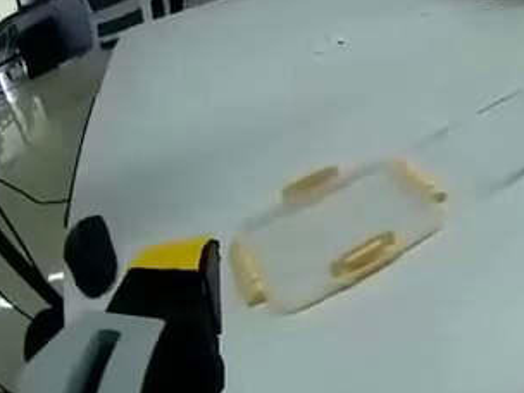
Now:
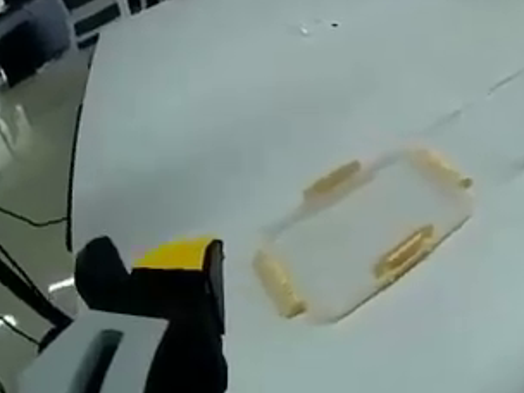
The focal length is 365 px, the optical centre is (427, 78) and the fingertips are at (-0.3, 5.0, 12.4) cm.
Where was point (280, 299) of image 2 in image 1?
[245, 287]
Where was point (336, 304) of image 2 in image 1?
[296, 297]
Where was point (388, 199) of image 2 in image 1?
[360, 205]
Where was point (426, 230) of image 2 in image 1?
[386, 237]
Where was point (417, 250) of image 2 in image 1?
[380, 256]
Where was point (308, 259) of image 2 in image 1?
[280, 254]
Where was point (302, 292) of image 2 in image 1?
[266, 284]
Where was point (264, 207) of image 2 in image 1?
[247, 202]
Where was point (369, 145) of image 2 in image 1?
[351, 154]
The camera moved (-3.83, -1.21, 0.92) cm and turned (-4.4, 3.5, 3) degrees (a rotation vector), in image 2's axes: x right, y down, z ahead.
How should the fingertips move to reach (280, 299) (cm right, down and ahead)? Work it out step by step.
Same point in image 1: (245, 287)
Lens distortion: too large to triangulate
Depth ~ 23.4 cm
Right of the camera ~ -11.7 cm
Down from the camera ~ 17.5 cm
From the fingertips = (right, down, depth) - fingertips = (-11.7, 17.5, 23.4) - (-0.3, 5.0, 12.4) = (-11.4, 12.5, 11.0) cm
Between the fingers? no
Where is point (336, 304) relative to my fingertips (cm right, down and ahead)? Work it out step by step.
Same point in image 1: (296, 297)
Lens distortion: too large to triangulate
Depth ~ 23.6 cm
Right of the camera ~ -7.0 cm
Down from the camera ~ 17.4 cm
From the fingertips = (right, down, depth) - fingertips = (-7.0, 17.4, 23.6) - (-0.3, 5.0, 12.4) = (-6.7, 12.4, 11.2) cm
Between the fingers? no
